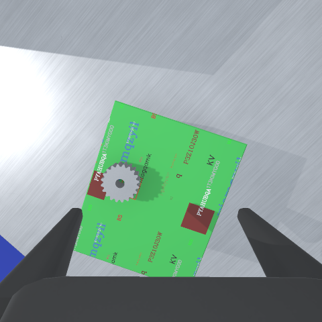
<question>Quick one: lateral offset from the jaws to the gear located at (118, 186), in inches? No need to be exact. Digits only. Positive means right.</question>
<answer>-1</answer>
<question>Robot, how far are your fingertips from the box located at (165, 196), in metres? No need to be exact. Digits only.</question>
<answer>0.06</answer>
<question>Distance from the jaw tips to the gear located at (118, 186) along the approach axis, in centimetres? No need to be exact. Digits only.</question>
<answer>5</answer>
